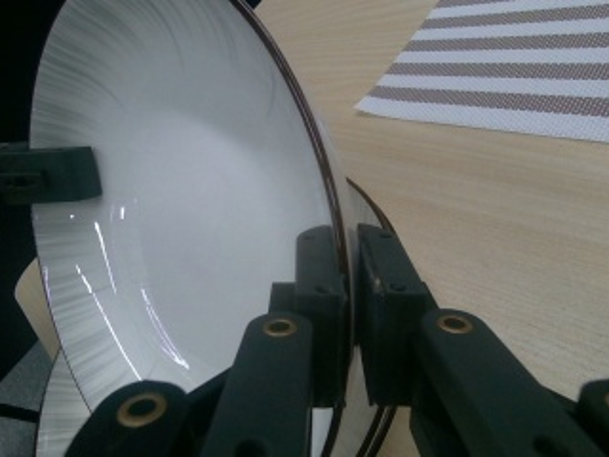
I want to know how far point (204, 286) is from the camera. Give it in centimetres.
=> 17.6
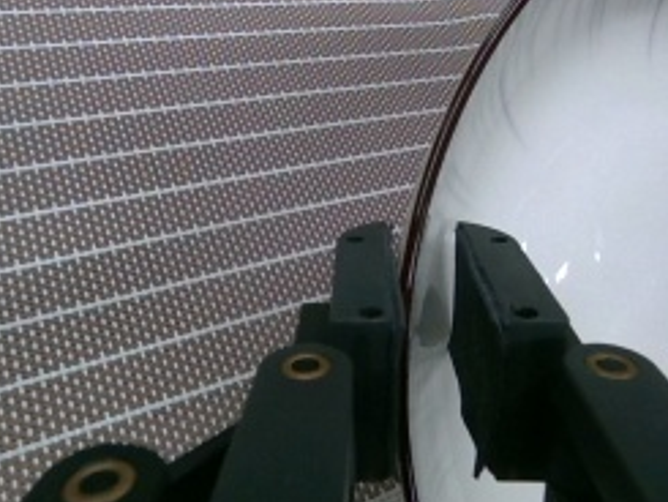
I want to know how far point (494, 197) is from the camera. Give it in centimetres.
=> 12.3
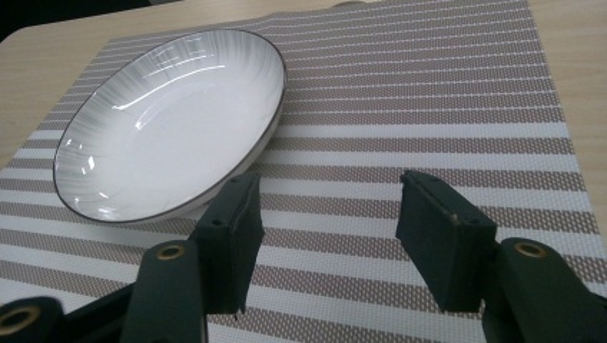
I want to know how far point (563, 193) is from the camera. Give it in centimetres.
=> 15.9
